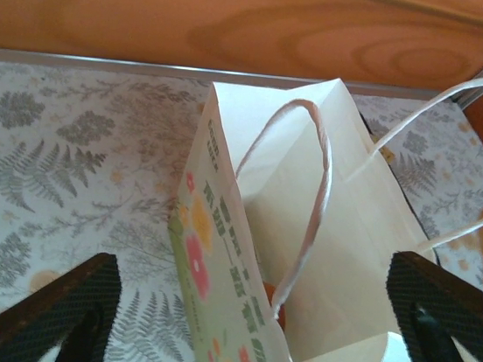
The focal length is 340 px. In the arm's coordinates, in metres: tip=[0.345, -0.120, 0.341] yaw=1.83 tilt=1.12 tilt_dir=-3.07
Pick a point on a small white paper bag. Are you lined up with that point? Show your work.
Small white paper bag: pixel (353, 231)
Going straight down, the gripper lands at: (141, 360)
Error right in the image ≈ 0.133 m
Error up in the image ≈ 0.079 m
Image right, in the arm's axes = (cos(yaw), sin(yaw)) = (cos(1.83), sin(1.83)) = (-0.256, 0.967)
Image up, in the arm's axes = (-sin(yaw), cos(yaw)) = (-0.967, -0.256)
Move = error right × image right + error up × image up = 0.133 × (-0.256, 0.967) + 0.079 × (-0.967, -0.256) = (-0.110, 0.108) m
Target = tip + move = (0.345, -0.120) + (-0.110, 0.108) = (0.235, -0.012) m
Distance to move = √((-0.110)² + 0.108²) = 0.154 m
Lined up (within 0.02 m)? 0.154 ≥ 0.02, so no
